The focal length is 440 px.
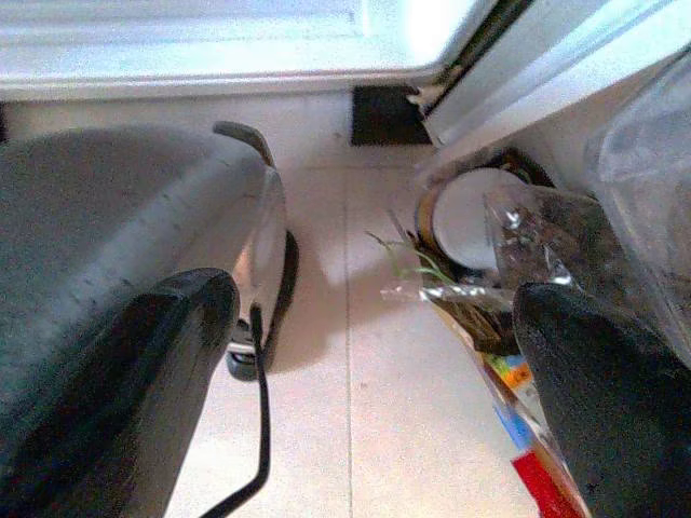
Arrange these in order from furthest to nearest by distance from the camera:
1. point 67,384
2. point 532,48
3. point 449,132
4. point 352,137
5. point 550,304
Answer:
1. point 352,137
2. point 449,132
3. point 532,48
4. point 550,304
5. point 67,384

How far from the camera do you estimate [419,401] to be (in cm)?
56.7

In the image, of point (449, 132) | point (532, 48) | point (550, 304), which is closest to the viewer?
point (550, 304)

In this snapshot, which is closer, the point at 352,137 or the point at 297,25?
the point at 297,25

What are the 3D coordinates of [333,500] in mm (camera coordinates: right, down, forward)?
(-17, 323, 570)

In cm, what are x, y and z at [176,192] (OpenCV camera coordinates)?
(-4.5, -1.6, 11.7)

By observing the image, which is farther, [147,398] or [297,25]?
[297,25]

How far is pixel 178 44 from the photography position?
457 mm

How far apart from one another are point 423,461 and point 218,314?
55.5 centimetres

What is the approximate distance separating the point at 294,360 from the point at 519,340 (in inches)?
19.63

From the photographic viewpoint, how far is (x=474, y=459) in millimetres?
564

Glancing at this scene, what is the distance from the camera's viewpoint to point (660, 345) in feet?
0.220

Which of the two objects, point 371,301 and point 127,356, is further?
point 371,301

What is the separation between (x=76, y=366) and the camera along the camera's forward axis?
2.46 inches

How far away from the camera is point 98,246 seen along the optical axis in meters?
0.089

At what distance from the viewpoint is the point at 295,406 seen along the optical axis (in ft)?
1.869

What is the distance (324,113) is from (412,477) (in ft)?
1.600

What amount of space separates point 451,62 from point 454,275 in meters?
0.223

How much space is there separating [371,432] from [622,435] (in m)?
0.542

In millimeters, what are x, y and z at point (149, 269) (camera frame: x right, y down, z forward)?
(-43, 3, 96)

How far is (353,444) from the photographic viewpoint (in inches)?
22.37

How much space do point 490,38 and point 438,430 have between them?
1.509 feet

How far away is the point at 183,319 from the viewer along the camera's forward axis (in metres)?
0.072
